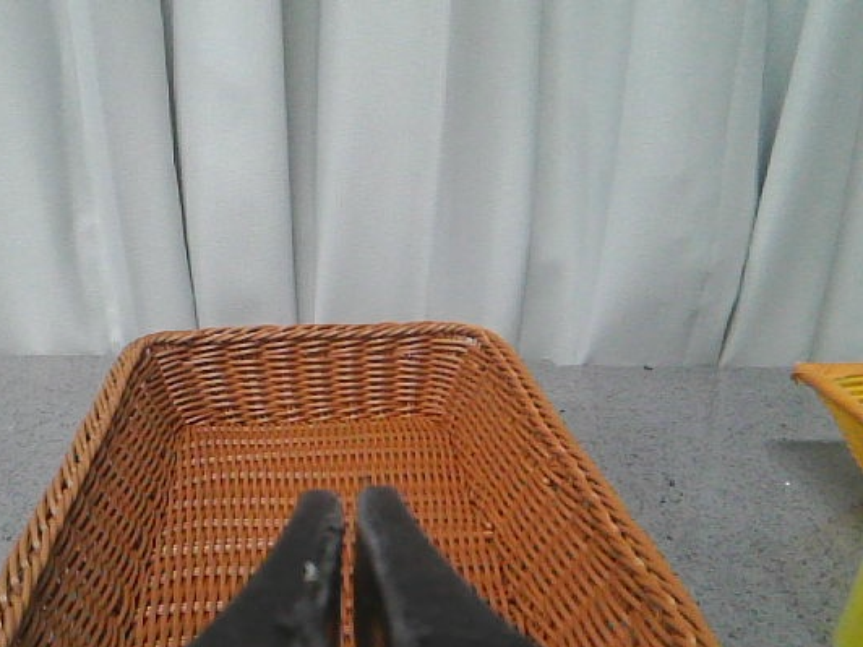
| the brown wicker basket at (x=203, y=438) left-right relation to gripper | Left. |
| the brown wicker basket at (x=203, y=438) ahead of fingertips along the tool axis | 352 millimetres. |
